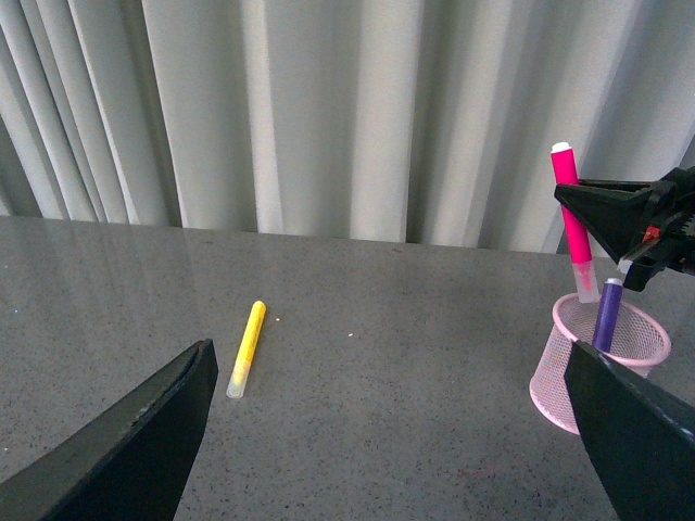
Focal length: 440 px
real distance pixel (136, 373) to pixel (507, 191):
0.56 m
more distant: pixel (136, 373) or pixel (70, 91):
pixel (70, 91)
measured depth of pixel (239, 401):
0.40 m
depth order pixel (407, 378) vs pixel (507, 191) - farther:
pixel (507, 191)
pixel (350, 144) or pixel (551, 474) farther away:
pixel (350, 144)
